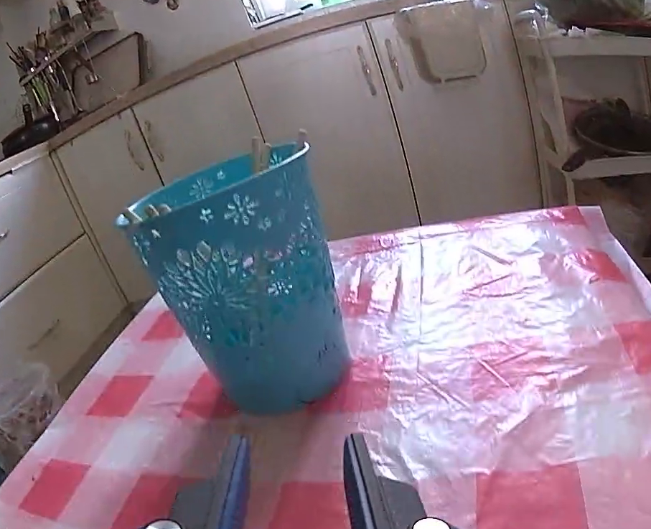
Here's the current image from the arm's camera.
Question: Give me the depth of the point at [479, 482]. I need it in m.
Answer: 0.195 metres

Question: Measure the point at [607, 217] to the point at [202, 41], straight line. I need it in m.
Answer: 1.580 metres

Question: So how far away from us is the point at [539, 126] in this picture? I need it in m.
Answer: 1.050 metres

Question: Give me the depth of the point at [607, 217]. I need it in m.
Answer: 0.886 metres

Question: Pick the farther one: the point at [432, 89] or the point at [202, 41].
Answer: the point at [202, 41]

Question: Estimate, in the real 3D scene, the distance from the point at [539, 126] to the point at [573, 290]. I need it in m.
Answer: 0.913 metres

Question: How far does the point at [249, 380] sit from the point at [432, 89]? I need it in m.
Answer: 1.037 metres

